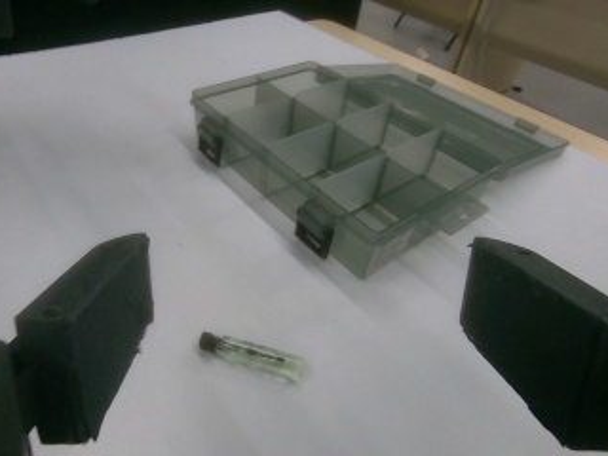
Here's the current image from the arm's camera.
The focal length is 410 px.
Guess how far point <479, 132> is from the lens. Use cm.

40.1

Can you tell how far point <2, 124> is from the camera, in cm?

32.8

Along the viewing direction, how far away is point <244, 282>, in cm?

23.9

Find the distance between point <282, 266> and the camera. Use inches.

9.9

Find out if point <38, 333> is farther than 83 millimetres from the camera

nope

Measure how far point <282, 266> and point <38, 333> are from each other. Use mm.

196

